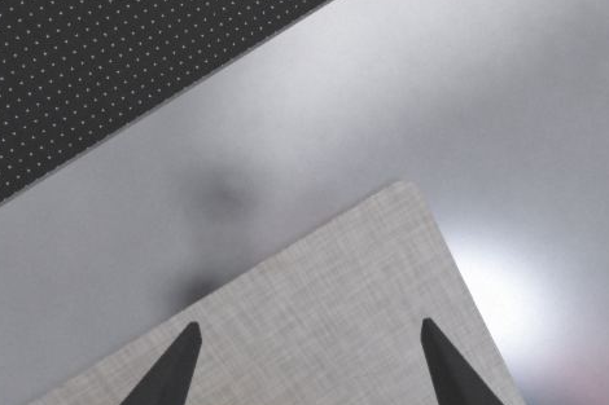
Please report the distance between the lens and the point at [223, 124]. (Unit: inches)
6.4 inches

Tell me how the hand must move, in its own frame, to be at the point at [16, 366]. (Unit: inches)
left 4.7 inches, down 1.1 inches, forward 0.4 inches

What lateral correction lines the TCP up with the point at [44, 252]? (Unit: inches)
left 4.2 inches

In the wrist view, how should the gripper be shifted to sit in line with the point at [223, 124]? (Unit: inches)
left 1.5 inches, up 2.2 inches

distance camera the point at [44, 252]
(Unit: inches)
6.0 inches

